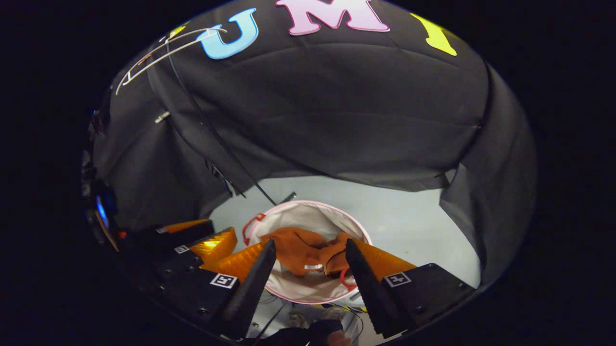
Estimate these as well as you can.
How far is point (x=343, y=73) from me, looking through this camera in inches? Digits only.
17.5
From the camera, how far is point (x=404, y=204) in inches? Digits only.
38.5
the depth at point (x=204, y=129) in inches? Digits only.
28.5
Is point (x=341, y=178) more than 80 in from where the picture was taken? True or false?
False
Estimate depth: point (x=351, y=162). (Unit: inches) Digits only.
36.3
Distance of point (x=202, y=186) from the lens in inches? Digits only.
45.1
